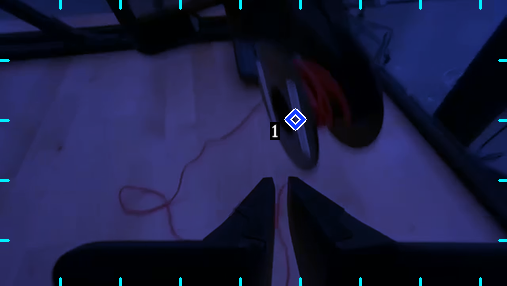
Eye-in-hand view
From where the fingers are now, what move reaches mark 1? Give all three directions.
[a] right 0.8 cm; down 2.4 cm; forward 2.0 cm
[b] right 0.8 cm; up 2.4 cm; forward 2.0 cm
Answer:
b
